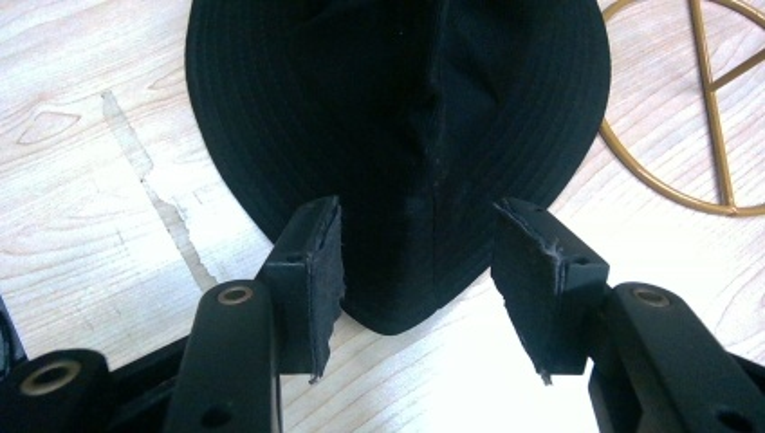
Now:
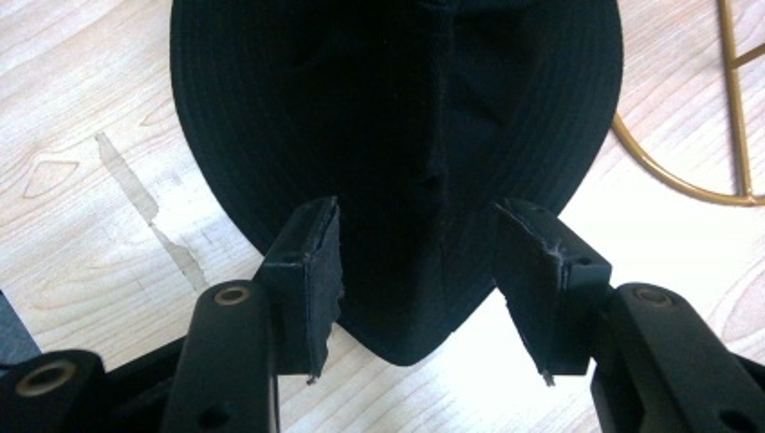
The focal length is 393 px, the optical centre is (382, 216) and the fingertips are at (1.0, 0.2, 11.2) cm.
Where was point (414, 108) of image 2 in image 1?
[417, 61]
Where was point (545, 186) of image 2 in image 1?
[537, 177]
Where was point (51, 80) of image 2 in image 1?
[68, 40]
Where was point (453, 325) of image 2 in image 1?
[443, 300]
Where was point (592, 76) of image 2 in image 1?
[586, 65]
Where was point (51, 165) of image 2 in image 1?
[52, 115]
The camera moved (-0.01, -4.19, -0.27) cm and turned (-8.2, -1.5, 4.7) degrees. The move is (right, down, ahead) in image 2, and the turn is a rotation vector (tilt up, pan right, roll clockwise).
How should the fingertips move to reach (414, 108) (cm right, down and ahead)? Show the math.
Match in image 1: (417, 61)
Lens distortion: small
Corrected for the turn = (417, 61) rotated by (8.2, 1.5, -4.7) degrees = (414, -12)
Disparity in y = -12 − 108 = -120 px
Pixels from centre = -12 − 216 = -228 px
Depth = (focal length × move down − pixels from centre × move ahead) ÷ disparity = (393 × (-4.19) − (-228) × (-0.27)) ÷ (-120) = (-1646.67 − 61.56) ÷ (-120) = -1708.23 ÷ (-120) = 14.2 cm
Right of the camera = (x − centre x) × depth ÷ focal length = (414 − 382) × 14.2 ÷ 393 = 1.2 cm
Down from the camera = (y − centre y) × depth ÷ focal length = (108 − 216) × 14.2 ÷ 393 = -3.9 cm
From the fingertips = (right, down, depth) − fingertips = (1.2, -3.9, 14.2) − (1.0, 0.2, 11.2) = (0.2, -4.1, 3.0) cm
Would closing now pinch that exact spot? no
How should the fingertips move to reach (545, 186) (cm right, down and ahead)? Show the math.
Match in image 1: (537, 177)
Lens distortion: small
Corrected for the turn = (537, 177) rotated by (8.2, 1.5, -4.7) degrees = (547, 105)
Disparity in y = 105 − 186 = -81 px
Pixels from centre = 105 − 216 = -111 px
Depth = (focal length × move down − pixels from centre × move ahead) ÷ disparity = (393 × (-4.19) − (-111) × (-0.27)) ÷ (-81) = (-1646.67 − 29.97) ÷ (-81) = -1676.64 ÷ (-81) = 20.7 cm
Right of the camera = (x − centre x) × depth ÷ focal length = (545 − 382) × 20.7 ÷ 393 = 8.6 cm
Down from the camera = (y − centre y) × depth ÷ focal length = (186 − 216) × 20.7 ÷ 393 = -1.6 cm
From the fingertips = (right, down, depth) − fingertips = (8.6, -1.6, 20.7) − (1.0, 0.2, 11.2) = (7.6, -1.8, 9.5) cm
Would closing now pinch that exact spot? no
